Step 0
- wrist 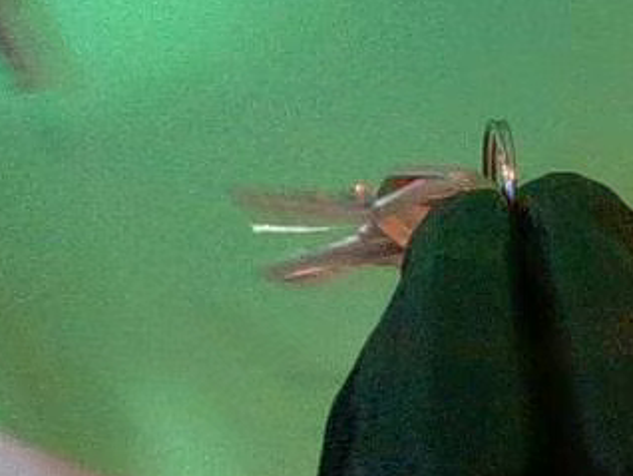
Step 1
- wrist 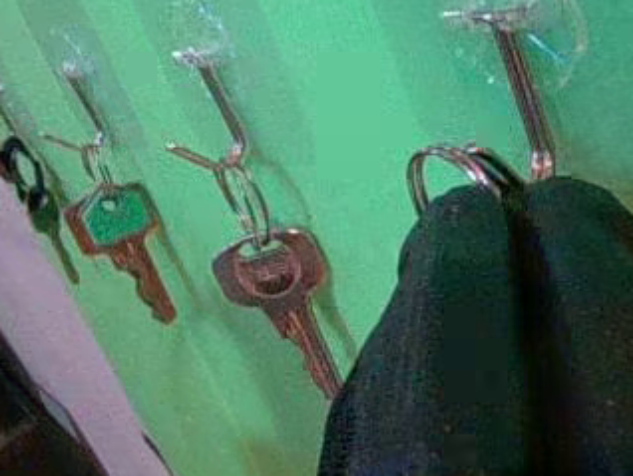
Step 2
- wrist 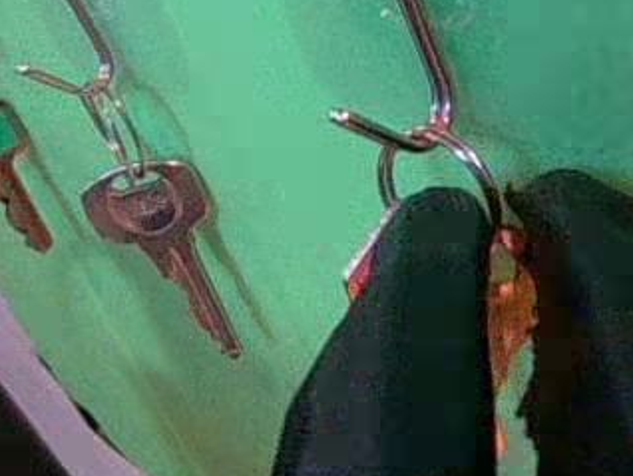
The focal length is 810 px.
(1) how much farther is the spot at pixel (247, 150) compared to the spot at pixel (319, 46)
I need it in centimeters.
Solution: 3.7 cm more distance.
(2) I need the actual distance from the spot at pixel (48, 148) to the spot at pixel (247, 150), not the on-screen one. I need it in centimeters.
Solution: The distance is about 10.3 cm.
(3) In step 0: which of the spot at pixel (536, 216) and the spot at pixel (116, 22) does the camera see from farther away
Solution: It would be the spot at pixel (116, 22).
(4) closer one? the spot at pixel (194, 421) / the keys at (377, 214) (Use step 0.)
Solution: The keys at (377, 214) are closest.
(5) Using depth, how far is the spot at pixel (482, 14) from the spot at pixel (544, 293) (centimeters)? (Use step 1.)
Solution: Just about 4.7 cm.
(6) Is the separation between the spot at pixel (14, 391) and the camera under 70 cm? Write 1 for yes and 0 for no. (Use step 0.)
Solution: 1
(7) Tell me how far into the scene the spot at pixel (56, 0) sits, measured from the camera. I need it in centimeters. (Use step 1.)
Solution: Maybe 22.7 cm.
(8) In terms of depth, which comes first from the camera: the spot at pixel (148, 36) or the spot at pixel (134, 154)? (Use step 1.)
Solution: The spot at pixel (148, 36), I think.
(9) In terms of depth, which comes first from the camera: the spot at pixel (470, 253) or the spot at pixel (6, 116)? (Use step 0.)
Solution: The spot at pixel (470, 253) is closer.
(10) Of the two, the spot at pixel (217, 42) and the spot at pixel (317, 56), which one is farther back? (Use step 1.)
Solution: The spot at pixel (217, 42), I'd say.
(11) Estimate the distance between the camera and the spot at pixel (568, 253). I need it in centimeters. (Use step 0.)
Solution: 7.7 cm from the camera.
